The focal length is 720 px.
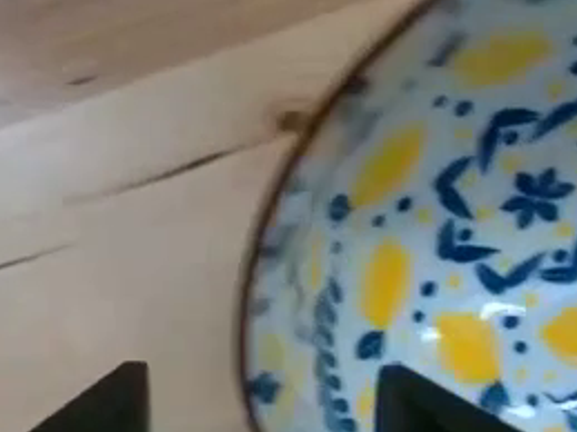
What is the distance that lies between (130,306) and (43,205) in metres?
0.03

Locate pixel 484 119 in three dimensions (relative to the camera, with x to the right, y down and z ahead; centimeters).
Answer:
(3.4, -1.7, 13.5)

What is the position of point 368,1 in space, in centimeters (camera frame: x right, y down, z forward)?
(1.4, -3.9, 13.8)

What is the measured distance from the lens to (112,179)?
14.7cm

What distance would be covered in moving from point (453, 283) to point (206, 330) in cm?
5.6

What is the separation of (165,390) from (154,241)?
1.62 inches

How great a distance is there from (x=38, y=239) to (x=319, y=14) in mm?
74

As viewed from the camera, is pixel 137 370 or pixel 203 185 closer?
pixel 137 370

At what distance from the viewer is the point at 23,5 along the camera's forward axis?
131 millimetres

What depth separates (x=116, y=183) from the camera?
148 millimetres

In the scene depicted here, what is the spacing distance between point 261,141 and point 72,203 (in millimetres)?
42

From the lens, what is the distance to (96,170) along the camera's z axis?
0.15m

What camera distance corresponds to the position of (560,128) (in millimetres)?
138

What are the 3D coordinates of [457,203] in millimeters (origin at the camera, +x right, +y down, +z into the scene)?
(32, -2, 144)

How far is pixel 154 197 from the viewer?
0.492 feet

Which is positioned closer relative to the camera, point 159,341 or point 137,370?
point 137,370

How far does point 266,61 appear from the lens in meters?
0.14

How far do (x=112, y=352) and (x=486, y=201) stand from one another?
0.09 meters

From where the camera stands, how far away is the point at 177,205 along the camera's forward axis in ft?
0.50

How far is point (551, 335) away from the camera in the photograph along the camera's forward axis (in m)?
0.15

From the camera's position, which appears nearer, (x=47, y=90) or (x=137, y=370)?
(x=137, y=370)
